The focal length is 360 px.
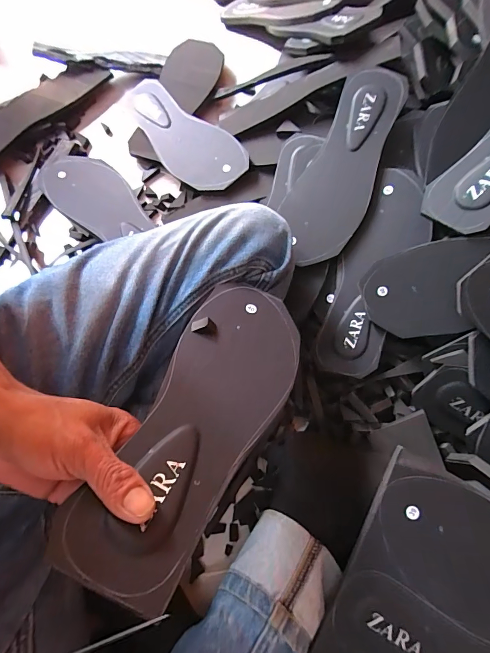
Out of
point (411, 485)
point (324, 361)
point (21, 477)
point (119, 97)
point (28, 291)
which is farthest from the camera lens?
point (119, 97)

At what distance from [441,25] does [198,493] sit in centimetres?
60.1

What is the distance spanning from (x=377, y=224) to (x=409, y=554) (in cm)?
34.8

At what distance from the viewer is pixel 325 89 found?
1.626 feet

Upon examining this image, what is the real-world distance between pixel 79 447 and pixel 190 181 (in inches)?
16.68

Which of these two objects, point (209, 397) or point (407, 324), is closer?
point (209, 397)

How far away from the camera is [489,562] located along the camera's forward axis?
11.61 inches

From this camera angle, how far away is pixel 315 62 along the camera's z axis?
1.647 ft

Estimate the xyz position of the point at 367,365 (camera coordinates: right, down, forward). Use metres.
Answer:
(0.141, 0.046, 0.412)

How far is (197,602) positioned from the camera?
1.249 feet

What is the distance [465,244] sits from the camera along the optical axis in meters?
0.365

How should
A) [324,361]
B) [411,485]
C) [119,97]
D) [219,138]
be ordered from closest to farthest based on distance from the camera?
1. [411,485]
2. [324,361]
3. [219,138]
4. [119,97]

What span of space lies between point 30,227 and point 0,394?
41.6 centimetres

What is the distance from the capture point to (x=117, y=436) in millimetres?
238

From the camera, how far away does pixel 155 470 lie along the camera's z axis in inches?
8.90

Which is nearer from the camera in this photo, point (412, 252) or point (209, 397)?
point (209, 397)

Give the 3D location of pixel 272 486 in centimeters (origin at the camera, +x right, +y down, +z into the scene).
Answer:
(3.3, 18.7, 41.7)

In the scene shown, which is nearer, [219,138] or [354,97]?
[354,97]

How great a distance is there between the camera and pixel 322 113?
0.511 meters

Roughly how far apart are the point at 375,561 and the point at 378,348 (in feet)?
0.692

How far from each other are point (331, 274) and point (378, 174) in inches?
5.22

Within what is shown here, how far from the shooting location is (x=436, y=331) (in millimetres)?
385

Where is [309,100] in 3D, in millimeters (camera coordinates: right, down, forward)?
(91, -320, 507)
